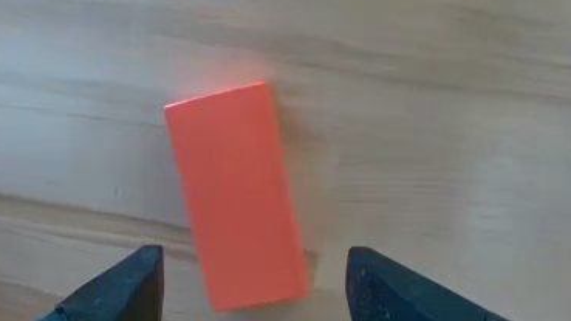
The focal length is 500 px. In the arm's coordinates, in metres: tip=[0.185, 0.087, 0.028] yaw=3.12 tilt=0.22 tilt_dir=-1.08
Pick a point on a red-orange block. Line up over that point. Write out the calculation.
Red-orange block: at (239, 196)
Where the gripper would land: (267, 237)
Error right in the picture ≈ -0.007 m
Error up in the picture ≈ 0.011 m
Picture right, in the arm's axes = (cos(yaw), sin(yaw)) = (cos(3.12), sin(3.12)) = (-1.000, 0.022)
Picture up, in the arm's axes = (-sin(yaw), cos(yaw)) = (-0.022, -1.000)
Move = error right × picture right + error up × picture up = -0.007 × (-1.000, 0.022) + 0.011 × (-0.022, -1.000) = (0.007, -0.011) m
Target = tip + move = (0.185, 0.087) + (0.007, -0.011) = (0.192, 0.076) m
Distance to move = √(0.007² + (-0.011)²) = 0.013 m
Lined up to begin with (within 0.02 m)? 0.013 < 0.02, so yes
